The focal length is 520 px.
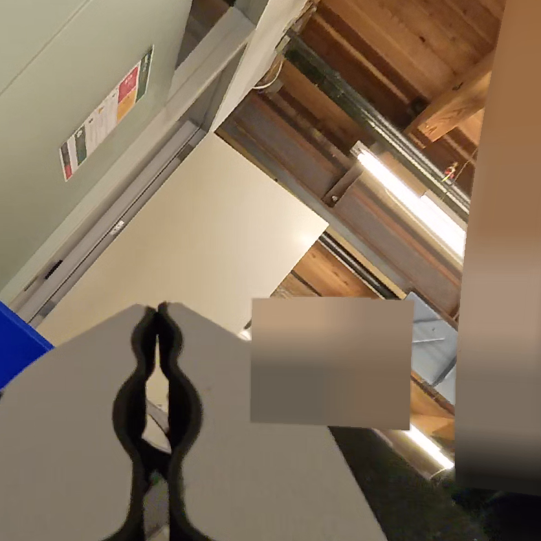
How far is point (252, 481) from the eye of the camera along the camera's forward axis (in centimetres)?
7.6

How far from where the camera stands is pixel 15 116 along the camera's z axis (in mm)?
1120

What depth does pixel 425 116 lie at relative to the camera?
339.1 cm

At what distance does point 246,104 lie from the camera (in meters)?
3.832

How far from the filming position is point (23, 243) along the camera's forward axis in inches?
69.53

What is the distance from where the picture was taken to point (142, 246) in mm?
3007
